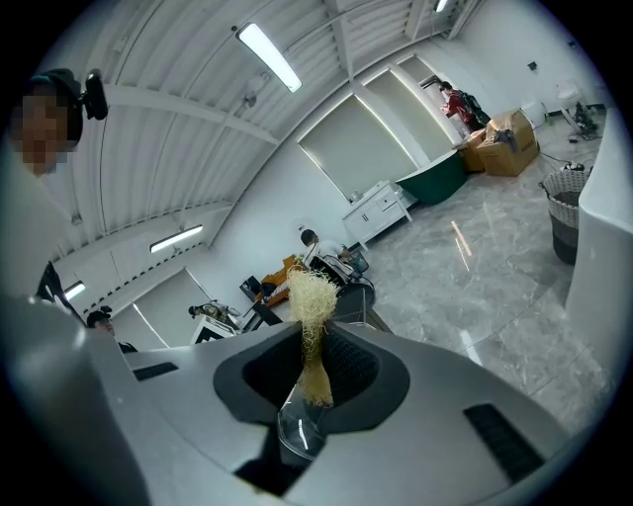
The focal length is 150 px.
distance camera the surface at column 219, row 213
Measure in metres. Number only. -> 3.59
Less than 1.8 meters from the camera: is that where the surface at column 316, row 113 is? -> no
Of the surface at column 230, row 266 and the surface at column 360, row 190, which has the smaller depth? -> surface at column 360, row 190
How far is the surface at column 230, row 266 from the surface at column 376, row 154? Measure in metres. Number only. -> 4.93
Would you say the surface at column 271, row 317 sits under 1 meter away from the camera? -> yes
